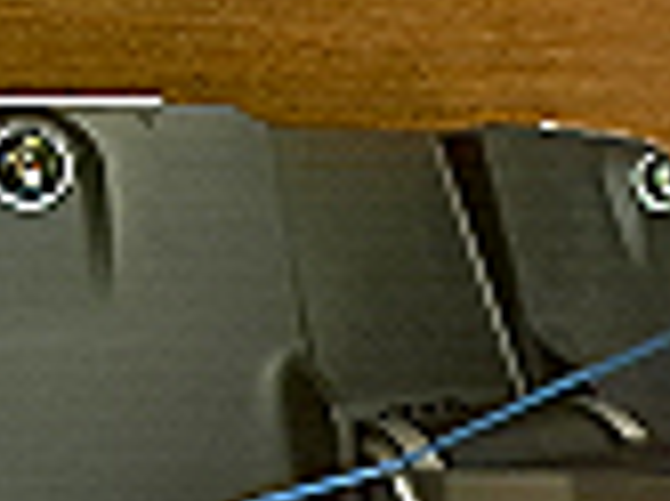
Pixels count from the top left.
Input: Quick sanity check: point (20, 109) more than 66 cm out from the camera? (Y/N)
Output: N
Input: At what distance from the camera does point (189, 399) appear? [cm]
Output: 44.3
Input: From where the camera is, is point (318, 92) the more distant one compared to point (20, 157)? (Y/N)
Output: Y
Input: is point (36, 286) behind point (92, 28) depth-wise
(Y/N)
Output: N
Input: How far is point (189, 399) from point (375, 68)? [cm]
Output: 58.1
